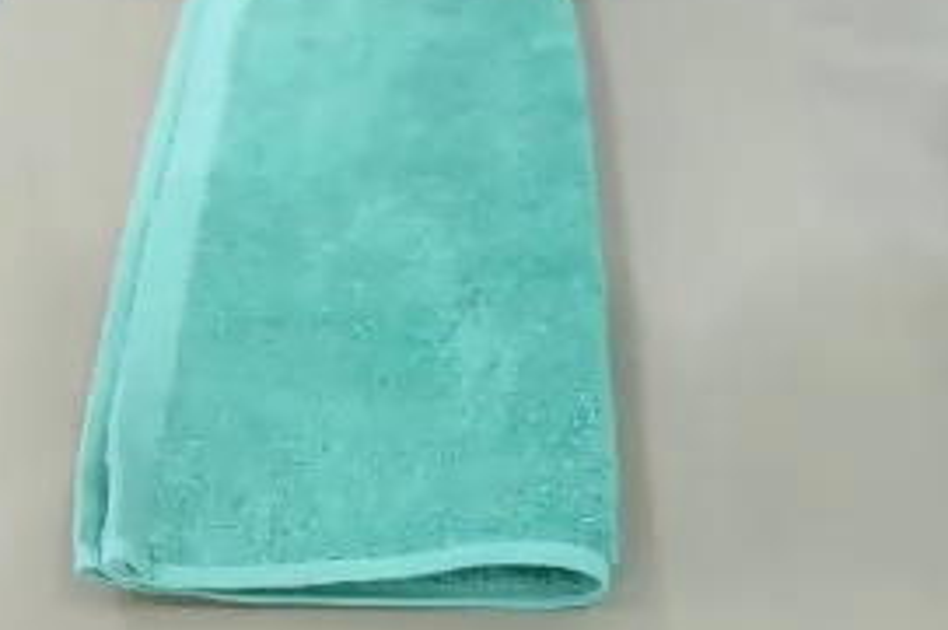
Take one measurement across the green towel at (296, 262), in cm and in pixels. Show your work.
Physical size ≈ 17.9 cm
Edge pixels: (117, 262), (599, 262)
Size in the image = 599 − 117 = 482 px
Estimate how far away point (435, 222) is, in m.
0.461
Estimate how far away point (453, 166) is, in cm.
48.0
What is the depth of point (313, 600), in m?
0.382
